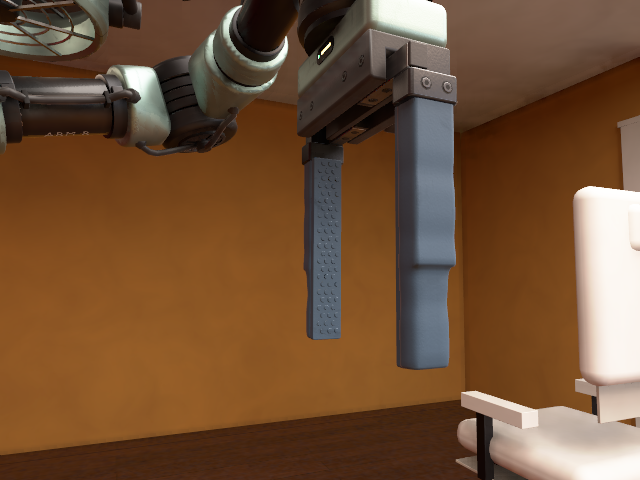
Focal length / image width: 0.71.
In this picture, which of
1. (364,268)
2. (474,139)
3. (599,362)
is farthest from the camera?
(474,139)

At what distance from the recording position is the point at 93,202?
3311 mm

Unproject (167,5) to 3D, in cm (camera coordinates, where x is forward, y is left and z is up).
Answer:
(255.1, 85.3, 131.2)

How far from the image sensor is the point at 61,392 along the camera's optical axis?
10.303 ft

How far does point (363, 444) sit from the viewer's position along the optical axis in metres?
3.226

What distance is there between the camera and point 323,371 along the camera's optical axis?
3919 millimetres

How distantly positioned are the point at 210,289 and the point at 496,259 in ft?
8.420

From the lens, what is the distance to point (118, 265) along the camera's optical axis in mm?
3344

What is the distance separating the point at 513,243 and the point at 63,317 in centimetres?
362.9

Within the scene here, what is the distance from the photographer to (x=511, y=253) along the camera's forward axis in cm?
403.5

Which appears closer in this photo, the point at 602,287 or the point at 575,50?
the point at 602,287

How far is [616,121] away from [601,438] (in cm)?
252.3

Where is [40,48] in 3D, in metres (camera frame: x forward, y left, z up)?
(0.646, 0.396, 0.271)

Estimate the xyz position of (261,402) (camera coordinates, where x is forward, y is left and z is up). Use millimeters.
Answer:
(3685, 473, -1313)

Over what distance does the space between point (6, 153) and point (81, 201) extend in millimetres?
556

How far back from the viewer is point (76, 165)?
3286 mm

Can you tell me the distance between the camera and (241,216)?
3.738 m

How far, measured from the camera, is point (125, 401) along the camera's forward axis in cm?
329.3

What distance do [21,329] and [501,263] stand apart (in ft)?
12.568

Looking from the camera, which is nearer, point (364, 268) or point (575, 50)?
point (575, 50)

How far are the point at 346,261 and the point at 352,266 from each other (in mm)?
75

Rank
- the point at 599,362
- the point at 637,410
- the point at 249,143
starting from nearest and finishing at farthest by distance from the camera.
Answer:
the point at 599,362 → the point at 637,410 → the point at 249,143

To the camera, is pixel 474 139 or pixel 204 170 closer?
pixel 204 170
